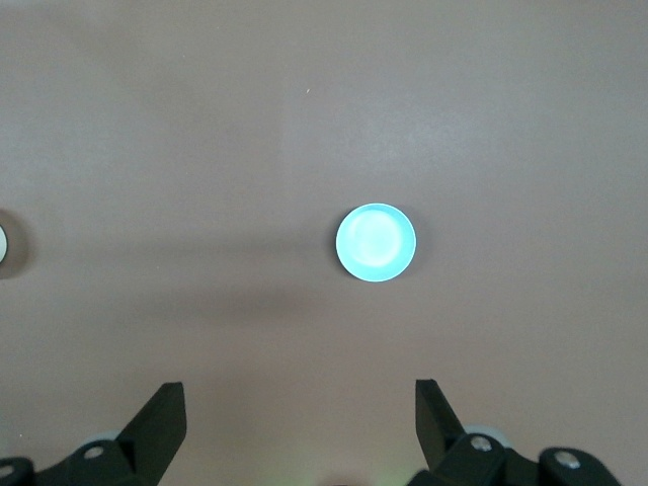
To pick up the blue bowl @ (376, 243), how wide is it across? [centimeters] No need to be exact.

13

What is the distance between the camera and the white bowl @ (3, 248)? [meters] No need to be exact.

0.65

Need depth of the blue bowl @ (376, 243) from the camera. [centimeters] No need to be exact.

63

